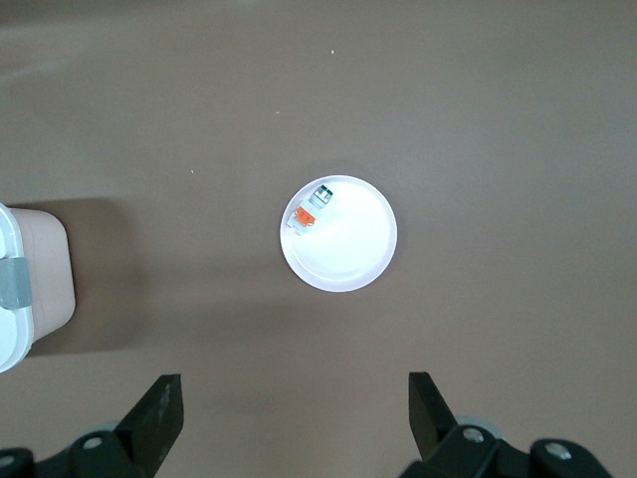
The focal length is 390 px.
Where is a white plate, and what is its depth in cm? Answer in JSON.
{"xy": [347, 253], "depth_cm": 62.6}
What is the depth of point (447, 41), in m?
0.602
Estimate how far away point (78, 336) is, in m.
0.650
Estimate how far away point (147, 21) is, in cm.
61.1
